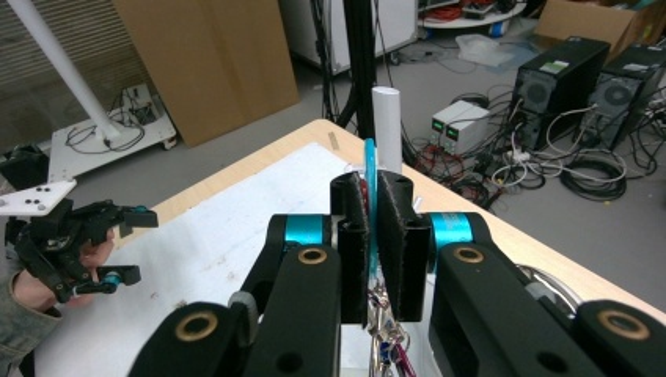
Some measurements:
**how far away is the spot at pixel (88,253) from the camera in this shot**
16.5 in, roughly.

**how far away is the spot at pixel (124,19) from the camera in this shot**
57.9 in, roughly.

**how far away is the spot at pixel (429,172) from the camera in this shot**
59.0 in, roughly.

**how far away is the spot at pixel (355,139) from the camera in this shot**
27.6 in, roughly.

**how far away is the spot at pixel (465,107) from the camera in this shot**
61.9 in, roughly.

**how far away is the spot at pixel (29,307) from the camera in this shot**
14.8 in, roughly.

